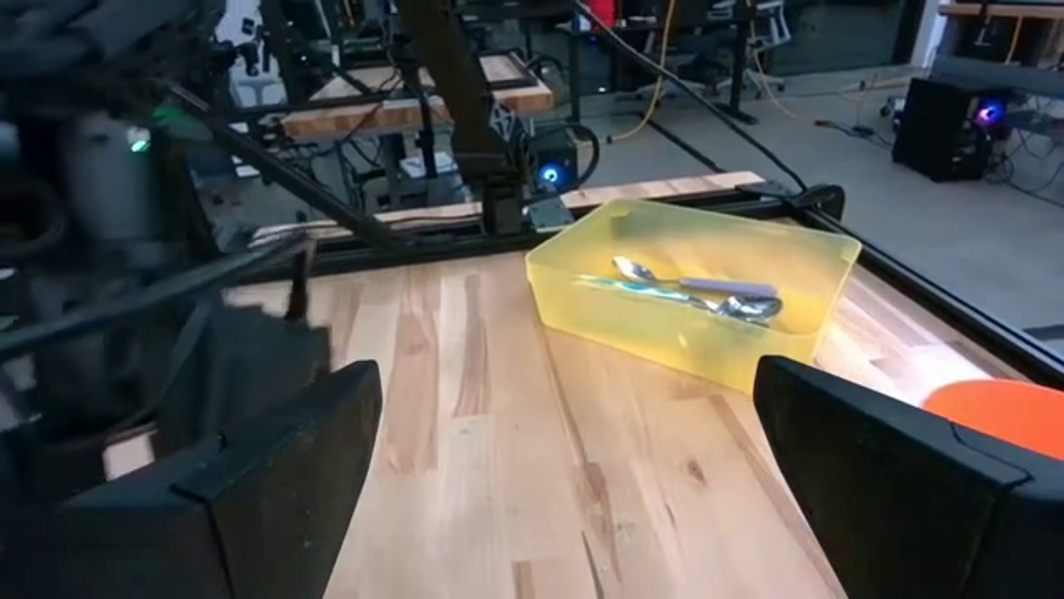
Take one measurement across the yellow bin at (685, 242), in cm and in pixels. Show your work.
Actual size: about 27.6 cm
Opposite edges: (527, 258), (826, 320)
Size in the image = sqrt((826 - 527)^2 + (320 - 258)^2) = 305 px
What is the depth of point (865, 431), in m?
0.078
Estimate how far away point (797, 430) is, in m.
0.094
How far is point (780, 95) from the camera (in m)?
4.855
